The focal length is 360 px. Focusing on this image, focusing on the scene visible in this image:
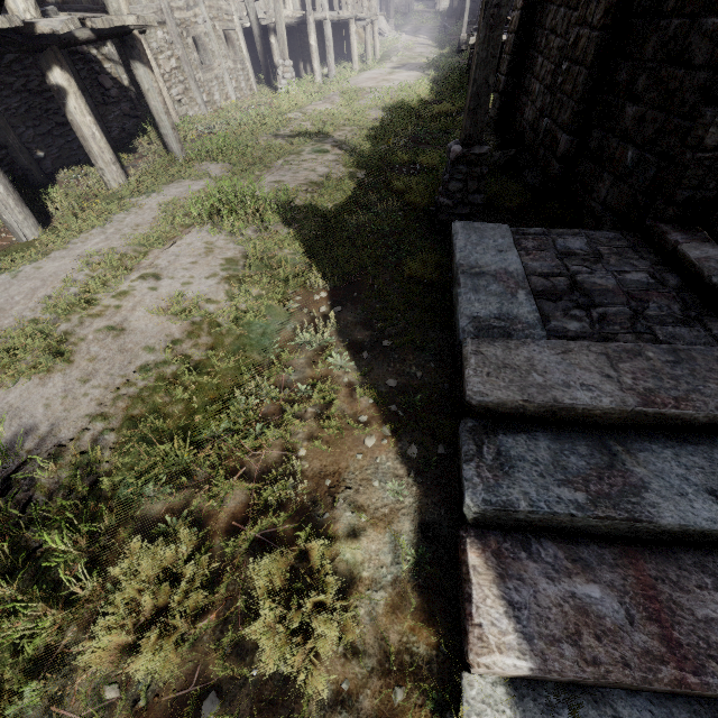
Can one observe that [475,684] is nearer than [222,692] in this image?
Yes

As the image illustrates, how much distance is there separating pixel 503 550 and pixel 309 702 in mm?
1464

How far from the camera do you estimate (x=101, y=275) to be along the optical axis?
197 inches

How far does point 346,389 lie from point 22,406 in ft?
9.97

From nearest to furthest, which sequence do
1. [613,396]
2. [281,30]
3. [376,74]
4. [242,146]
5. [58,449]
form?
[613,396]
[58,449]
[242,146]
[281,30]
[376,74]

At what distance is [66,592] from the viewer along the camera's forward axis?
2406mm

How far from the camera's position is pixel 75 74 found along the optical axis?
8.70 m

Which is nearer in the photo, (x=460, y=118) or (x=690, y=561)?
(x=690, y=561)

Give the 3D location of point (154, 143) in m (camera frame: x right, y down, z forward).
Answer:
(-5.89, -6.21, 10.32)

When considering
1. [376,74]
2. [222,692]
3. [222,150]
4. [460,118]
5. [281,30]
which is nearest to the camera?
[222,692]

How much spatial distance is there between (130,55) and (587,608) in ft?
38.8

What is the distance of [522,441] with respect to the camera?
2.63 meters

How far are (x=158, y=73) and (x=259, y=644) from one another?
15.0 m

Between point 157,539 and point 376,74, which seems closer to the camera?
point 157,539

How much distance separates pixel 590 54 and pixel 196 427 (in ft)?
24.6

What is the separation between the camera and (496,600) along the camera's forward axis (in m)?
2.09

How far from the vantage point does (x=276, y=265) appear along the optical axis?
16.9 feet

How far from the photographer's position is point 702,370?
2787mm

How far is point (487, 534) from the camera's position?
2379 mm

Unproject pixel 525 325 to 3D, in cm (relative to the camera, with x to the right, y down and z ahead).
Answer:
(151, -30, 325)

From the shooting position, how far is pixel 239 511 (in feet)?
9.45

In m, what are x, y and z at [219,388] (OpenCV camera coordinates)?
(-1.40, 0.30, 3.61)

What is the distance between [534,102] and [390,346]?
8.23 meters
